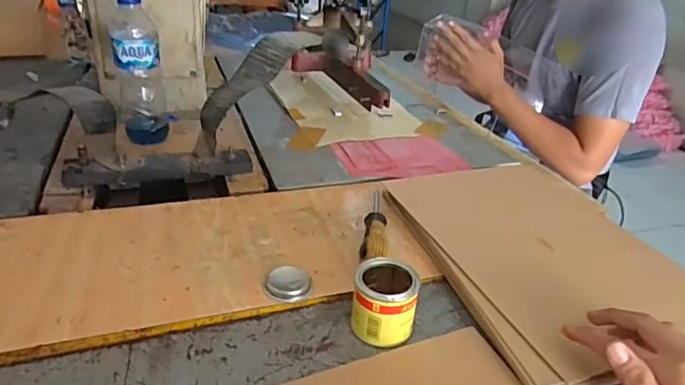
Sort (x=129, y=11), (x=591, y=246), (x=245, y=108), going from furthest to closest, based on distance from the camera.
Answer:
(x=245, y=108) → (x=129, y=11) → (x=591, y=246)

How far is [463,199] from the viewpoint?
0.628 m

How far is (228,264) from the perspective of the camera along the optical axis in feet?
1.696

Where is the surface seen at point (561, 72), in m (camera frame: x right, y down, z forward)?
(0.479, -0.262, 1.078)

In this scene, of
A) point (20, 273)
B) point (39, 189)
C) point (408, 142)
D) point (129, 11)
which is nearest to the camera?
point (20, 273)

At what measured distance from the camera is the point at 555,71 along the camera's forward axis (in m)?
1.091

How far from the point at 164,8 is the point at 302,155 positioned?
1.148 feet

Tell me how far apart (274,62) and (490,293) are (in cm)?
49.3

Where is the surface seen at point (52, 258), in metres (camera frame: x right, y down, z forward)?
(-0.298, 0.068, 0.506)

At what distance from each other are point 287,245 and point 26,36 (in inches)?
42.36

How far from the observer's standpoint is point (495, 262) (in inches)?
21.02

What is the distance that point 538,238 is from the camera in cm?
55.9

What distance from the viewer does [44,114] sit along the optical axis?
86.4 cm

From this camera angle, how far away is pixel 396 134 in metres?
0.874

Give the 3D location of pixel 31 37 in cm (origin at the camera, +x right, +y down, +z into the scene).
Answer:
(-77.3, -38.4, 122.1)

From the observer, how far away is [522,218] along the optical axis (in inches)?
23.24

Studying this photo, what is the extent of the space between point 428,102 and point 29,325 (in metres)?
0.831

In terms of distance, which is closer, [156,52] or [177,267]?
[177,267]

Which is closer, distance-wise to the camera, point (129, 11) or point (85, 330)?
point (85, 330)

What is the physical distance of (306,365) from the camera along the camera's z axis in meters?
0.413

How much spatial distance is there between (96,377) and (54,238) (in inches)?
8.28

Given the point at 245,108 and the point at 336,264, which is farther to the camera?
the point at 245,108

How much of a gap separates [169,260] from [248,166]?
223 mm
